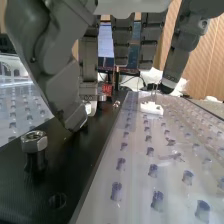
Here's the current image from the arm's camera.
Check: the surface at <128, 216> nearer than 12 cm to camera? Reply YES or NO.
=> YES
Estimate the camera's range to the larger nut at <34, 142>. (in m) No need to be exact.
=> about 0.07 m
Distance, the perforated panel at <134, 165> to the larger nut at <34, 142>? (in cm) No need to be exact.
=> about 7 cm
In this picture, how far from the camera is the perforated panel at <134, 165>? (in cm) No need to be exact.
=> about 10 cm
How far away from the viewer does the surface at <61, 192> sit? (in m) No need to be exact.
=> about 0.07 m
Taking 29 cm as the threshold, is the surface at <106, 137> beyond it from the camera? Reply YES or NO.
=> NO
